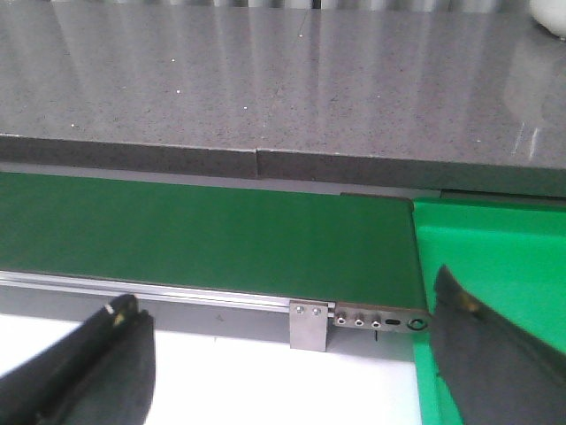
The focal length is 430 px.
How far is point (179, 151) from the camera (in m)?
0.537
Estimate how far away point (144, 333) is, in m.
0.111
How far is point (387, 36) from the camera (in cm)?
86.4
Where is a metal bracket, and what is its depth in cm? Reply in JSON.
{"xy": [307, 314], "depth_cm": 38.1}
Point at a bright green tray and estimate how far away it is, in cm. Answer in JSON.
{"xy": [504, 251], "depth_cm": 51.1}
